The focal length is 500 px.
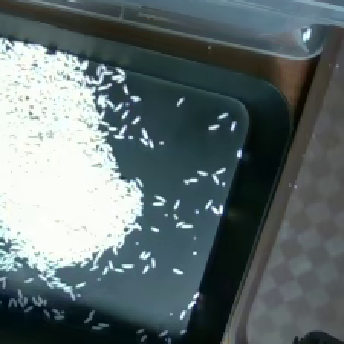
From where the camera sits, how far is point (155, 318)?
324 mm

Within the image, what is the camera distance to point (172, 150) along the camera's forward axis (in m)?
0.313

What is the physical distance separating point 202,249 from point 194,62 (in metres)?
0.116

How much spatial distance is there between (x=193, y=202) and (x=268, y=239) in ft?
0.172

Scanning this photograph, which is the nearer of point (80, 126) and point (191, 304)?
point (80, 126)

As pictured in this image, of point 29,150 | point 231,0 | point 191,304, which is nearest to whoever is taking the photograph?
point 231,0

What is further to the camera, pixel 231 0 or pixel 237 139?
pixel 237 139

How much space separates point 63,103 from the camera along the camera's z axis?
0.979 feet

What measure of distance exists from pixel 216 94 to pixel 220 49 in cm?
2.6

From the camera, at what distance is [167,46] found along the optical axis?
30.6 centimetres

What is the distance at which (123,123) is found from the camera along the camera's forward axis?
30.6cm

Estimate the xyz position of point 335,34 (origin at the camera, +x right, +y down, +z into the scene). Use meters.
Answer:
(0.093, -0.081, 0.321)

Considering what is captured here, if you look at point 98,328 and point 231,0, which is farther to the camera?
point 98,328

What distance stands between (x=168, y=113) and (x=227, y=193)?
0.061 m

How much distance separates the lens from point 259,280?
331mm

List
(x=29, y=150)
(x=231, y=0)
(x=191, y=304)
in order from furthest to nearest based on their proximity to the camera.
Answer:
(x=191, y=304) → (x=29, y=150) → (x=231, y=0)

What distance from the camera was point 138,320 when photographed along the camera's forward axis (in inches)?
12.71

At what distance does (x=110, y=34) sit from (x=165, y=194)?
103 millimetres

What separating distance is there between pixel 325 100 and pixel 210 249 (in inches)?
4.47

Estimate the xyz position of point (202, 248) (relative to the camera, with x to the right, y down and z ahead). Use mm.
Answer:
(18, 48, 323)

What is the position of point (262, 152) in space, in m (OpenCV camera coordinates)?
(0.052, -0.012, 0.316)

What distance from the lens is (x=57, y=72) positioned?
11.66 inches

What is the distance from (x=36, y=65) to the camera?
0.963 feet
